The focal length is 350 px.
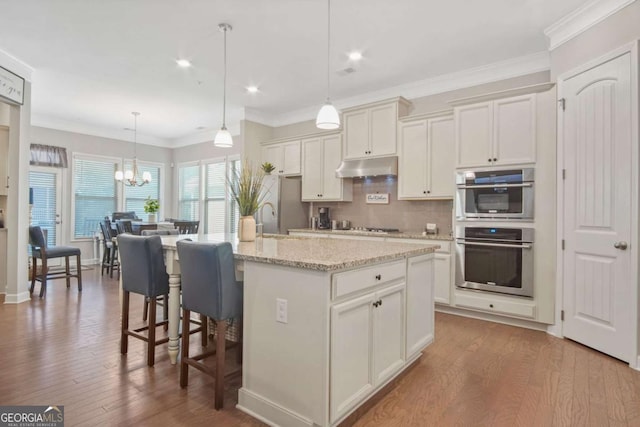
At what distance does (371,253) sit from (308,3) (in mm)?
2224

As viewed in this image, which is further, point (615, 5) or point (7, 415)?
point (615, 5)

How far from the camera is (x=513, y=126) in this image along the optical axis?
3.59 metres

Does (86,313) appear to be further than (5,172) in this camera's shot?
No

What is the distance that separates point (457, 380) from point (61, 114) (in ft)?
25.1

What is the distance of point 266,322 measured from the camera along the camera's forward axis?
1963mm

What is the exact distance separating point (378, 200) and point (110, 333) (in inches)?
144

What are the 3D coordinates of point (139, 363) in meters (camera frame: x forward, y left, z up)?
(2.64, 1.36, -1.13)

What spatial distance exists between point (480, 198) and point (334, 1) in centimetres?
244

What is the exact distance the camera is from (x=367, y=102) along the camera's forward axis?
17.0 ft

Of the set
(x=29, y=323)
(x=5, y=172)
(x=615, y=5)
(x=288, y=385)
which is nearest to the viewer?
(x=288, y=385)

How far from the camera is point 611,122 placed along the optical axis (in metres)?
2.85

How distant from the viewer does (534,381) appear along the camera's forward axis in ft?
7.97

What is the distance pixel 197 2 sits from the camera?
2.97 m

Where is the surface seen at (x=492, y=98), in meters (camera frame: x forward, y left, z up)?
(3.72, -1.83, 1.22)

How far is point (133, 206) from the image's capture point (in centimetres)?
809

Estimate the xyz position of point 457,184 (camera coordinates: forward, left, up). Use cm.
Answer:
(395, -155, 33)

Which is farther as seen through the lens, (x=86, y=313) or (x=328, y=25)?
(x=86, y=313)

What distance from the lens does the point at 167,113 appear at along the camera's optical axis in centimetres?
641

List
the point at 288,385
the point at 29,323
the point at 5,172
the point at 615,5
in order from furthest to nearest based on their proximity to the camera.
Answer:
the point at 5,172 > the point at 29,323 > the point at 615,5 > the point at 288,385

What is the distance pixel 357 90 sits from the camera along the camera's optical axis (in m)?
5.02

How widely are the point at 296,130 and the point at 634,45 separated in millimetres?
4481

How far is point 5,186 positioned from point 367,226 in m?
5.00
